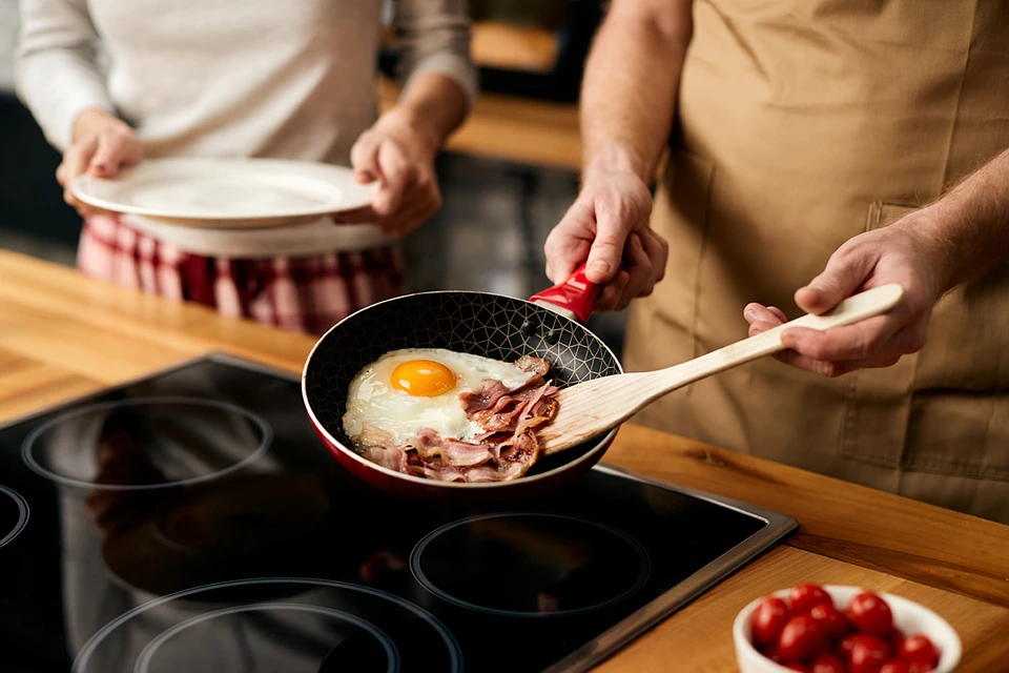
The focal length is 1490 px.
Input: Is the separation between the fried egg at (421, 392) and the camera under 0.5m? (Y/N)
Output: N.
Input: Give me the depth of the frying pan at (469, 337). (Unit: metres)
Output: 1.046m.
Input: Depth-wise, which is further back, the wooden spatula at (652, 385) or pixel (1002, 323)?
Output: Pixel (1002, 323).
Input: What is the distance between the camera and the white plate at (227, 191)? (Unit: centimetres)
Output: 130.0cm.
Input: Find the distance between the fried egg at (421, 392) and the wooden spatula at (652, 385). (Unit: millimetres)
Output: 164mm.
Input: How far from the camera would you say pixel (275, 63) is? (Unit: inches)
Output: 54.0in.
